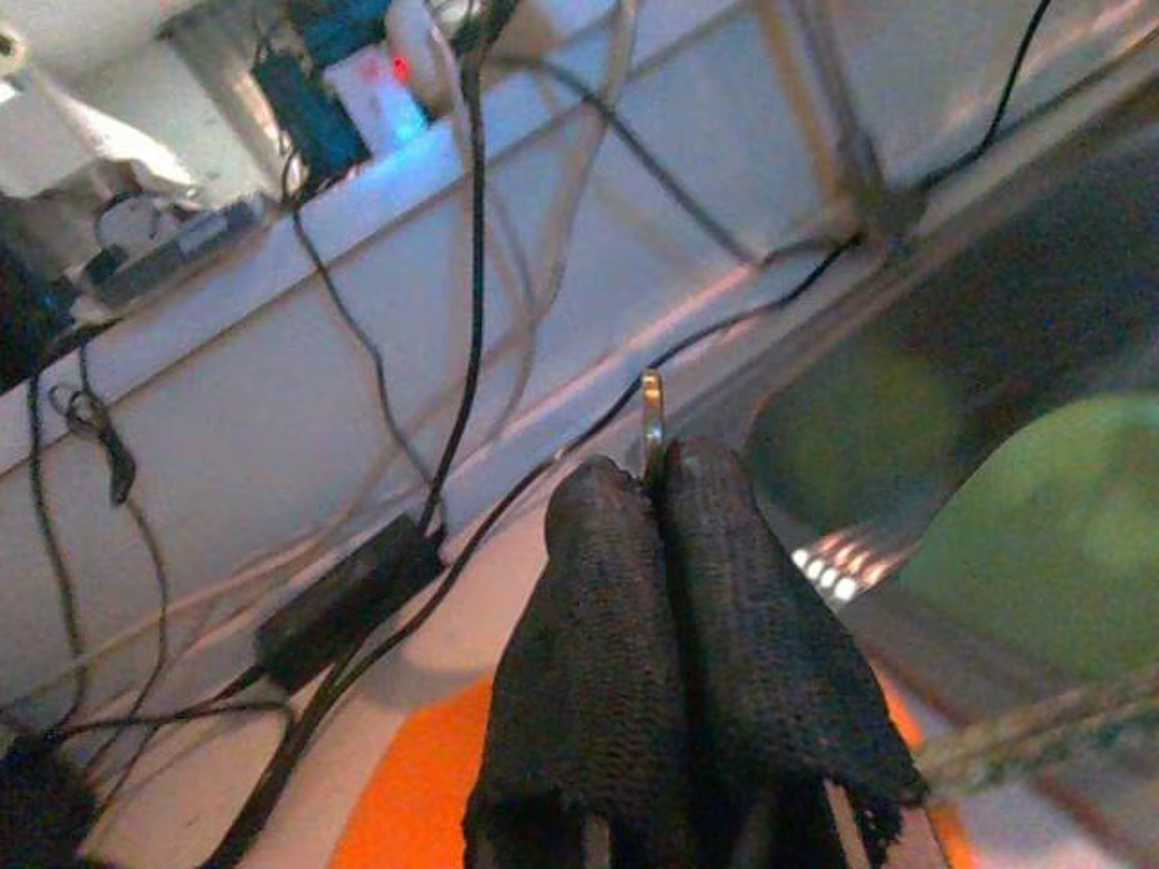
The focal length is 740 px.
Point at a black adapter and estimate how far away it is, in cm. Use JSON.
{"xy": [395, 562], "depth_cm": 47.5}
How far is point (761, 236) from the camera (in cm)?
54.6
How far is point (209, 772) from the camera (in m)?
0.434
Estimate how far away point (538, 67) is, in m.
0.440
